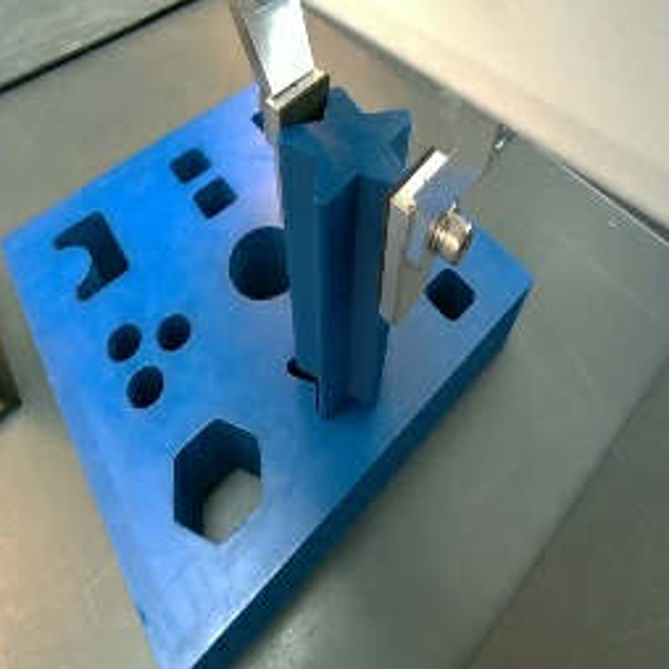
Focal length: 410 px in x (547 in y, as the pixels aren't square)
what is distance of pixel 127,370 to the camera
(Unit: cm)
Estimated at 20.6 centimetres.

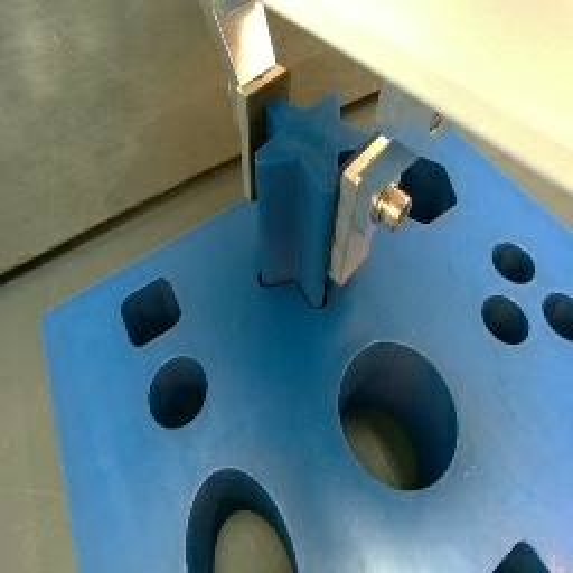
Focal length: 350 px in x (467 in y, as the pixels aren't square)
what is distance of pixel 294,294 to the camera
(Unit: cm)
Estimated at 15.6 centimetres.

